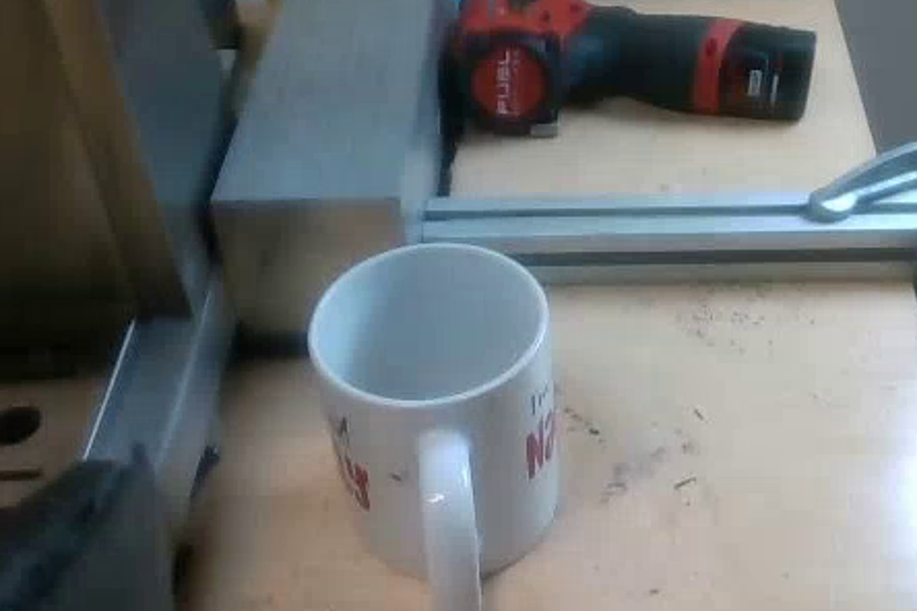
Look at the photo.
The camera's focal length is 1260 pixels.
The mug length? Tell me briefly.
The actual length of the mug is close to 12.4 centimeters.
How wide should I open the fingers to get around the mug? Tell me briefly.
The width across the mug works out to 7.9 centimeters.
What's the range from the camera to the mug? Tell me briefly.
The mug sits 40.7 centimeters from the camera.
